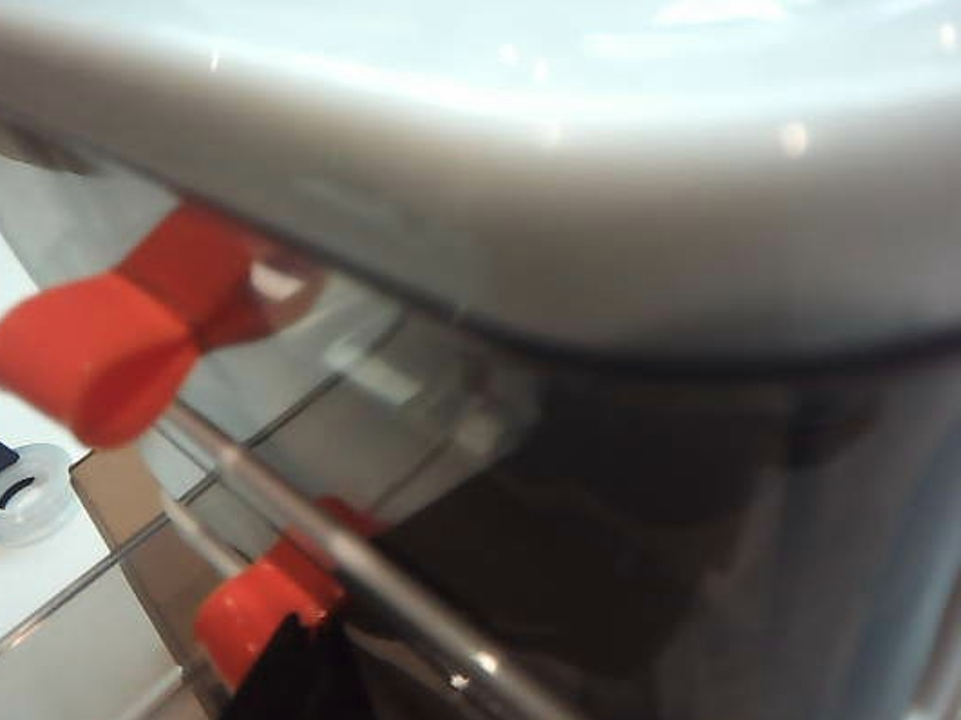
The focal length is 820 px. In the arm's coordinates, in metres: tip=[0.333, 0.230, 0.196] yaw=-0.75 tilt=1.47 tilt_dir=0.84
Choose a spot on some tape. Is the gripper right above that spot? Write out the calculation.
Tape: pixel (19, 492)
Spot straight below the gripper: below the image
Offset right in the image: about -0.201 m
Offset up in the image: about 0.202 m
Image right, in the arm's axes = (cos(yaw), sin(yaw)) = (cos(-0.75), sin(-0.75)) = (0.732, -0.682)
Image up, in the arm's axes = (-sin(yaw), cos(yaw)) = (0.682, 0.732)
Move = offset right * image right + offset up * image up = -0.201 * (0.732, -0.682) + 0.202 * (0.682, 0.732) = (-0.009, 0.285) m
Goal = tip + move = (0.333, 0.230) + (-0.009, 0.285) = (0.324, 0.515) m
Distance to move = sqrt((-0.009)^2 + 0.285^2) = 0.285 m
Lined up (within 0.02 m)? 0.285 >= 0.02, so no
